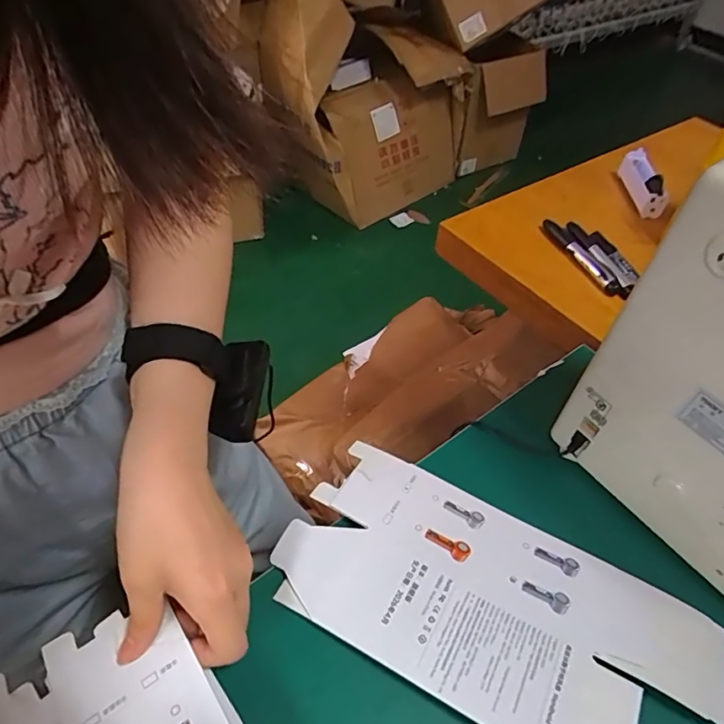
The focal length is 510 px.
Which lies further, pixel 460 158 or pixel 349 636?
pixel 460 158

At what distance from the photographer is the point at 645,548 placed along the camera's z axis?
13.90 inches

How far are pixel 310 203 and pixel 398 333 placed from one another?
0.905 meters

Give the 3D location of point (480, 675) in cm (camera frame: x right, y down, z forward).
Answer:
(7.0, 18.5, 28.9)

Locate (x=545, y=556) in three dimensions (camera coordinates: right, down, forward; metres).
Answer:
(0.129, 0.136, 0.344)

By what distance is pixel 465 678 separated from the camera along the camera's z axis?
0.286 meters

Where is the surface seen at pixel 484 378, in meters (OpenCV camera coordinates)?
(0.251, 0.035, 1.034)

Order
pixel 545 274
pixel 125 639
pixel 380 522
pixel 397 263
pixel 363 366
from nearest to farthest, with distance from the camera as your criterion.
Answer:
pixel 125 639, pixel 380 522, pixel 545 274, pixel 363 366, pixel 397 263

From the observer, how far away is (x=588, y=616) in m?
0.313

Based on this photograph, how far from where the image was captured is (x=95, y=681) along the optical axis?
274 mm

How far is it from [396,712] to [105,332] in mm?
304

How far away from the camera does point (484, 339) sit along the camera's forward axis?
1100 millimetres

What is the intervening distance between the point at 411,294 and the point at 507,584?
64.03 inches

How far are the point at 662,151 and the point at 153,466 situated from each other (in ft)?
3.421

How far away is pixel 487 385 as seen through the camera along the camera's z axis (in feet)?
3.331

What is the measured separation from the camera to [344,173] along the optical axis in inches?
73.74

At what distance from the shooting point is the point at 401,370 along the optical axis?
3.770 feet

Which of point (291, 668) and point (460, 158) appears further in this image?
point (460, 158)

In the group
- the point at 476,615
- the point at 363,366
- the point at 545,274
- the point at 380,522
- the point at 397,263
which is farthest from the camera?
the point at 397,263

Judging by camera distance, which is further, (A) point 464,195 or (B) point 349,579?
(A) point 464,195

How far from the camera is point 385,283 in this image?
1.941 meters

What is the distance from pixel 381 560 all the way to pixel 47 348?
24.1 cm

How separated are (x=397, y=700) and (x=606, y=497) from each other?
8.40 inches
